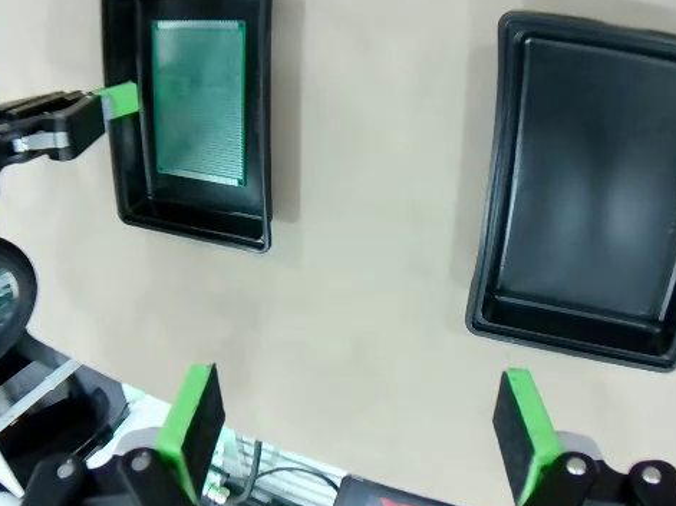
From the lens, the point at (372,141) is about 317 millimetres away.
The point at (428,136) lies at roughly 300 millimetres from the camera.
Measured from the camera, the point at (386,70) is 293 millimetres away.
From where the picture was taken, the point at (269,211) is about 347 millimetres away.
